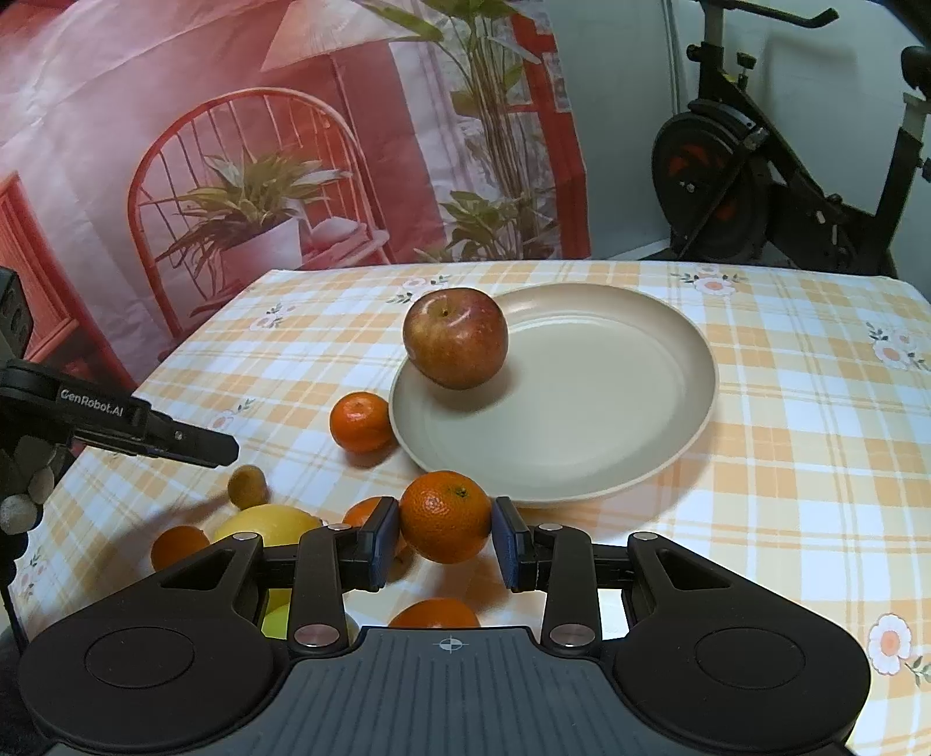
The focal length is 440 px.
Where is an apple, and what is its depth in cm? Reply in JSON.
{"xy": [455, 339], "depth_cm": 24.9}
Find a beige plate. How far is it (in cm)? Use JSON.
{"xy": [582, 419], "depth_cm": 24.1}
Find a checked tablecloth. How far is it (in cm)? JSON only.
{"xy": [786, 466], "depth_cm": 17.7}
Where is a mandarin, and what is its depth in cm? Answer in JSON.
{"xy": [446, 515], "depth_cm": 13.2}
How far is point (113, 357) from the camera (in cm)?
58.1
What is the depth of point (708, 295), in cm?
30.5
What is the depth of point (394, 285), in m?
0.456
